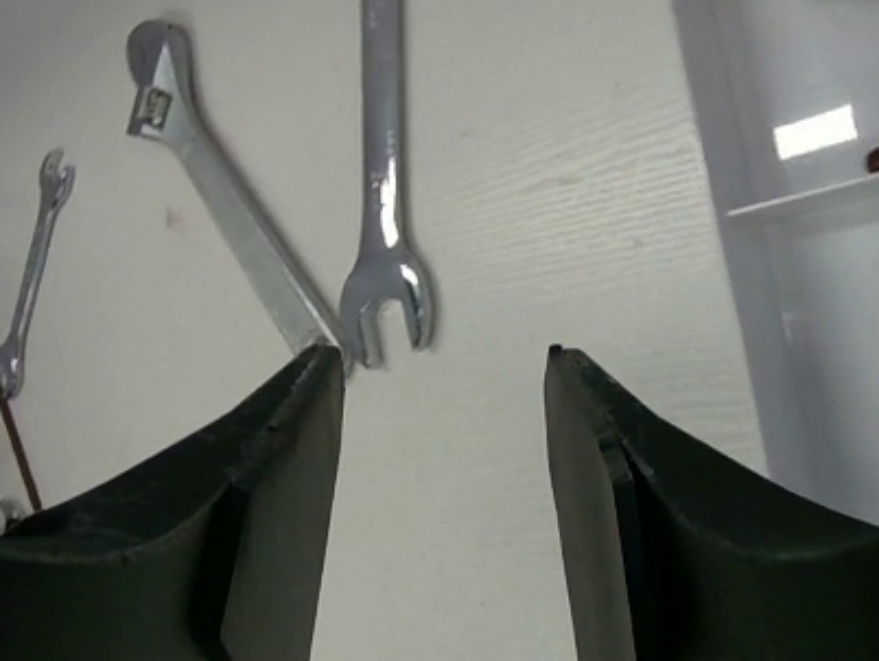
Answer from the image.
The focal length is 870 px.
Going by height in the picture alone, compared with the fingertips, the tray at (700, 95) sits higher.
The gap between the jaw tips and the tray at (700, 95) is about 14.3cm.
